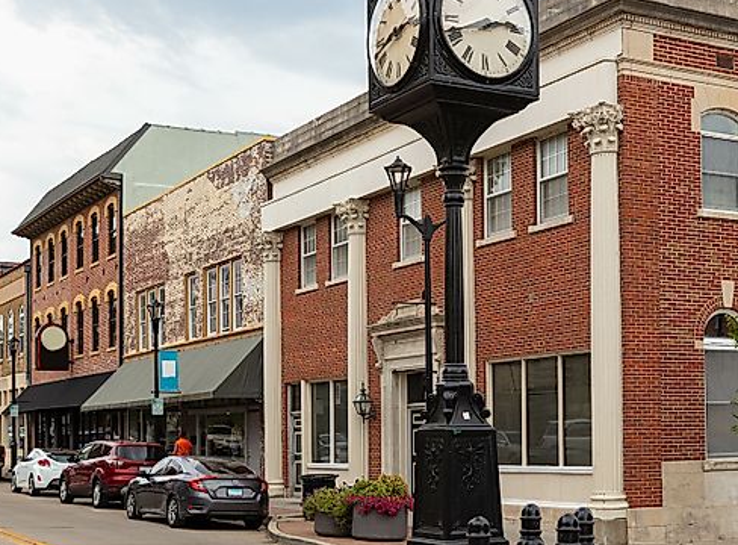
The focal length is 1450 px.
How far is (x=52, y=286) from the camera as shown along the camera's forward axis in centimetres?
5799

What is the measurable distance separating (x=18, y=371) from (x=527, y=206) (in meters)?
42.1

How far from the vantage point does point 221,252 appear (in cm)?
3957

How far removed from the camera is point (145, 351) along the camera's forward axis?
45506mm

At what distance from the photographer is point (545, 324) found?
79.3 feet

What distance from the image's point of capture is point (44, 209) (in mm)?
57741

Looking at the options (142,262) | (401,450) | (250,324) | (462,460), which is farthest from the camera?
(142,262)

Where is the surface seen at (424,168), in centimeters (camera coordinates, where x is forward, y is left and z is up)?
(2803, -107, 201)

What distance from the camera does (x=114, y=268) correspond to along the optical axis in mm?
48831

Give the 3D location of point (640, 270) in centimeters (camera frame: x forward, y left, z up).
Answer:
(2242, -423, 4)

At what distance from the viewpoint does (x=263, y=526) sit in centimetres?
2745

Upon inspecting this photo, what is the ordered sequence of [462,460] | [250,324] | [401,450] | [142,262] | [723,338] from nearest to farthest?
[462,460], [723,338], [401,450], [250,324], [142,262]

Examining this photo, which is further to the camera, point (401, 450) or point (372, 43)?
point (401, 450)

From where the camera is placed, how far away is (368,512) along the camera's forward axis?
23.0m

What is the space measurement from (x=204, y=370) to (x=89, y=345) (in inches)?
567

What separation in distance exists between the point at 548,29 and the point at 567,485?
7.47 meters

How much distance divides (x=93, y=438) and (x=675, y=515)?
32.4 meters

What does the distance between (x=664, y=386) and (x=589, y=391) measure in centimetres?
122

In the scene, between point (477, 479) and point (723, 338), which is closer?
point (477, 479)

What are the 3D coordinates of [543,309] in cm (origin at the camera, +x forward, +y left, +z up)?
(2420, -293, -62)

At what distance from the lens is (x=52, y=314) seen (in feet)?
189

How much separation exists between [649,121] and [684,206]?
57.9 inches
